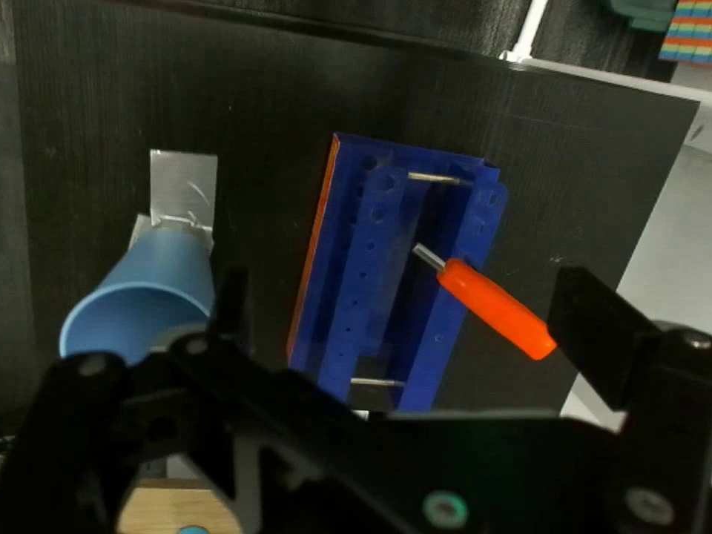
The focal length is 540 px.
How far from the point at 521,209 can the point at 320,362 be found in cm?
20.9

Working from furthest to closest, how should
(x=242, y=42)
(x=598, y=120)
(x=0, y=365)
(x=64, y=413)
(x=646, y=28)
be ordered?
(x=0, y=365) > (x=646, y=28) > (x=598, y=120) > (x=242, y=42) > (x=64, y=413)

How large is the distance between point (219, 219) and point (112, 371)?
0.318 meters

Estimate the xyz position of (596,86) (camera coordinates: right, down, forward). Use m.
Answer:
(0.183, -0.138, 0.427)

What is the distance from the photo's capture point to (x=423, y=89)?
40.0 cm

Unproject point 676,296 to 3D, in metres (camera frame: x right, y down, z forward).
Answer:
(0.767, 0.070, 1.363)

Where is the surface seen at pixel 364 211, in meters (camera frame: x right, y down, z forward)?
(0.005, -0.036, 0.345)

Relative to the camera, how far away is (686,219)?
4.367ft

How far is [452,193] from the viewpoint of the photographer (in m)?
0.399

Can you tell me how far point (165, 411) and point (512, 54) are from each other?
1.391 meters

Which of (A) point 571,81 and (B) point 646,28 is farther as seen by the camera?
(B) point 646,28

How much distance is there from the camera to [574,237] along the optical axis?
1.589ft

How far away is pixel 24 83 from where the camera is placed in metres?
0.344

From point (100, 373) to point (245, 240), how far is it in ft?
1.066

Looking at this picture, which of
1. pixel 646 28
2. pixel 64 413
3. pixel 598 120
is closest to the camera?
pixel 64 413

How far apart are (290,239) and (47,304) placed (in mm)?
195

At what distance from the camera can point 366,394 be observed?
1.648 feet

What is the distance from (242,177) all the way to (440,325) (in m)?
0.187

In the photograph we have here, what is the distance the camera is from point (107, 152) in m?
0.371

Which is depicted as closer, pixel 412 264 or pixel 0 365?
pixel 412 264

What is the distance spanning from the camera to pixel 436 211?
422 millimetres

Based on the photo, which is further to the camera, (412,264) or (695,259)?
(695,259)

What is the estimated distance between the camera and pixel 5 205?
4.414 ft
